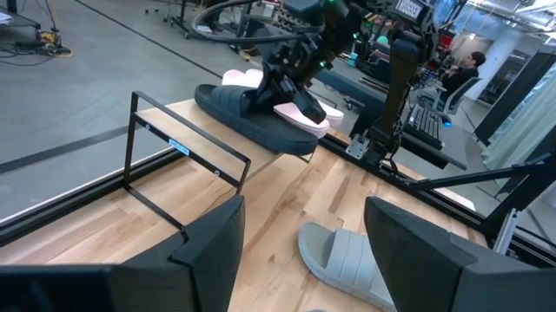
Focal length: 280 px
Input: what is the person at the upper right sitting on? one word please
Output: chair
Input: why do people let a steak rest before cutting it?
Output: resting helps the meat hold on to more of its juices when you slice it.
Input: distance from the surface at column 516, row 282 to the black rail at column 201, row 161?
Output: 345 mm
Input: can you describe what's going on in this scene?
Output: a robot arm with a black gripper is reaching down to some slide sandals on a small wooden rack, while another pale grey slide lies on the wooden tabletop below. it looks like a big workspace with a concrete floor, and someone is sitting in a chair in the background.
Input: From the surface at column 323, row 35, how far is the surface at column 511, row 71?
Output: 5285 mm
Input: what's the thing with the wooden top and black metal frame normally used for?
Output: it's a small rack for holding or displaying things like shoes.
